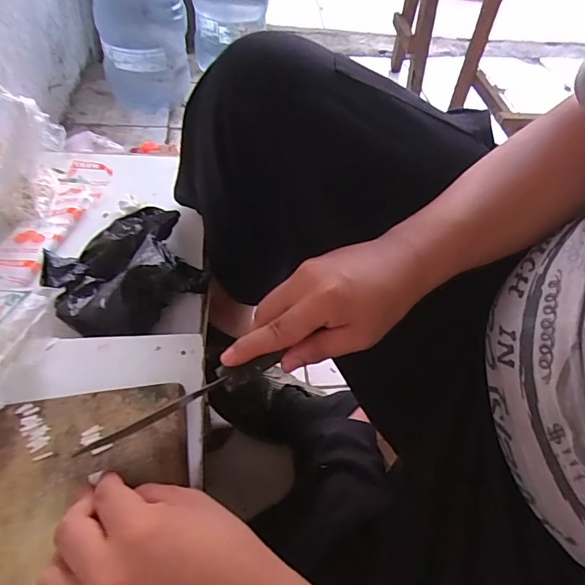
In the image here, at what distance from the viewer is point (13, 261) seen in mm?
569

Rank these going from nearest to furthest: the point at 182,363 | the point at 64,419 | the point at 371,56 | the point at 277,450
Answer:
the point at 64,419, the point at 182,363, the point at 277,450, the point at 371,56

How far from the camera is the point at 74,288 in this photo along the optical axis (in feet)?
1.693

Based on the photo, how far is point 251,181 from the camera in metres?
0.544

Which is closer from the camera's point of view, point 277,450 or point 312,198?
point 312,198

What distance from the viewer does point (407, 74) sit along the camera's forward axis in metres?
1.590

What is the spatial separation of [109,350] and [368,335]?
24.7 cm

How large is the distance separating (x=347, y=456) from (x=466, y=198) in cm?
36.0

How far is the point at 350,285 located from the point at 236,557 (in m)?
0.188

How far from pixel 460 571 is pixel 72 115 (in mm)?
1339

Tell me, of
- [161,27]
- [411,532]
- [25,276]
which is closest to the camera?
[411,532]

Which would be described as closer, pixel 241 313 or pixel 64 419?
pixel 64 419

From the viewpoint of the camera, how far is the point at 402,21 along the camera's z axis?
1.517 meters

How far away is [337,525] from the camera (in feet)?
1.624

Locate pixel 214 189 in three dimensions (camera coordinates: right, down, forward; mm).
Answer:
(-95, -126, 551)

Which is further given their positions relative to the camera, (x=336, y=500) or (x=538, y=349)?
(x=336, y=500)

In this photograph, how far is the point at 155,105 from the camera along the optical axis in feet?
4.375

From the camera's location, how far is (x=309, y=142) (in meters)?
0.502

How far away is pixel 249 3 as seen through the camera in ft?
4.393

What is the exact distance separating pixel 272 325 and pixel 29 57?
1019 mm

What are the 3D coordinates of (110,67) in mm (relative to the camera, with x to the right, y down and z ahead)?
(-507, -627, 1257)

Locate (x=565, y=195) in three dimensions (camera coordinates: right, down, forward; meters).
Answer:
(0.223, -0.079, 0.367)

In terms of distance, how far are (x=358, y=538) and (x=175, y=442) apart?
24.9cm
